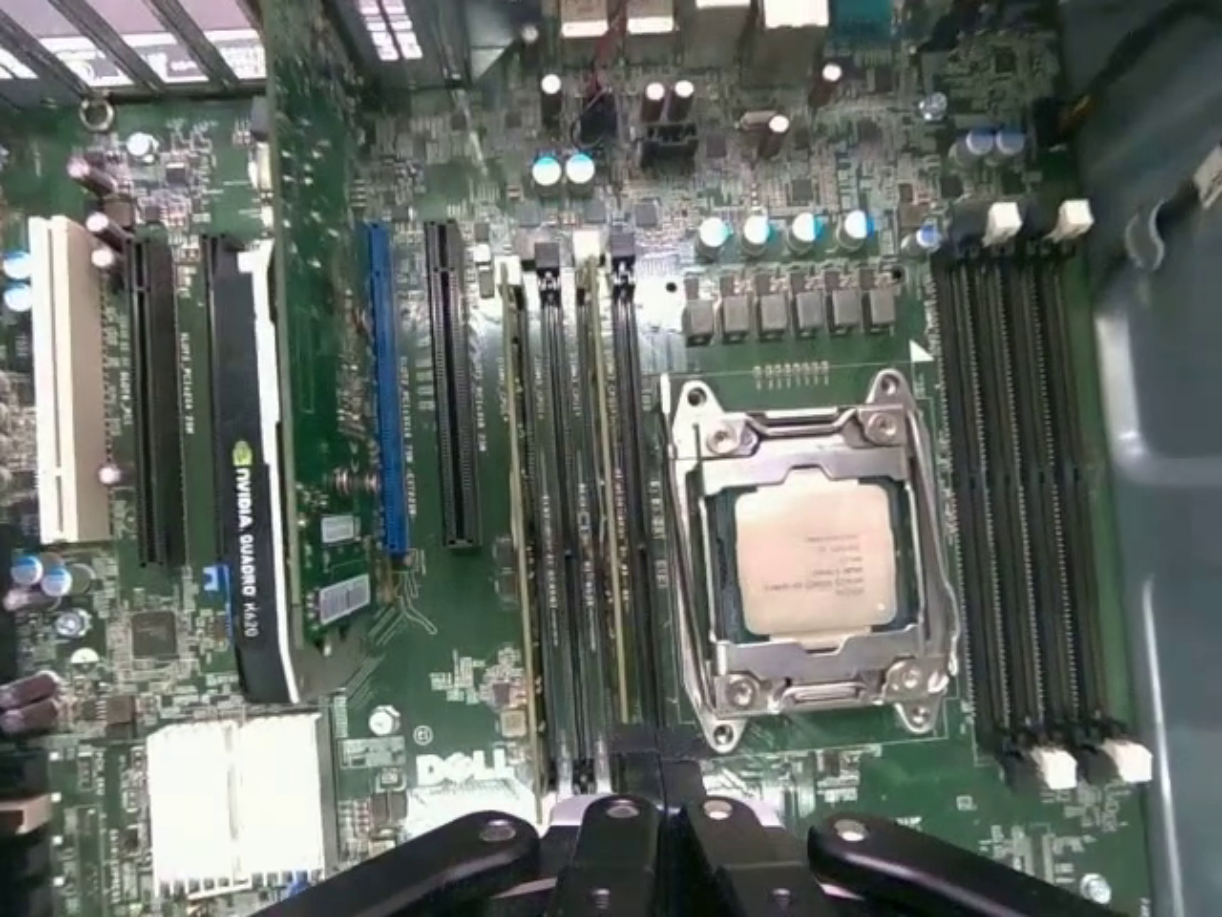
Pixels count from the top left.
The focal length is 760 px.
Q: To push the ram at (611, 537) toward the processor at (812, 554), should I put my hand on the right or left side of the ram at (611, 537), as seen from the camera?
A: left
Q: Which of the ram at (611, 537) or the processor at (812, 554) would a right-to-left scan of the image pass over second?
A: the ram
